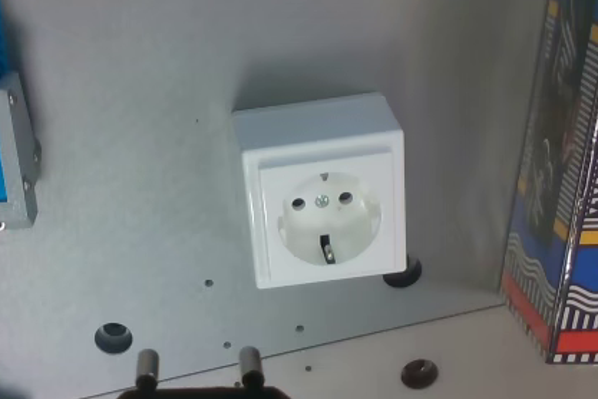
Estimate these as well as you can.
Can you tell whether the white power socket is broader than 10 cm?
no

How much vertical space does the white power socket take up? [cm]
5.3 cm

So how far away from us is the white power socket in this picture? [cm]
33.1 cm

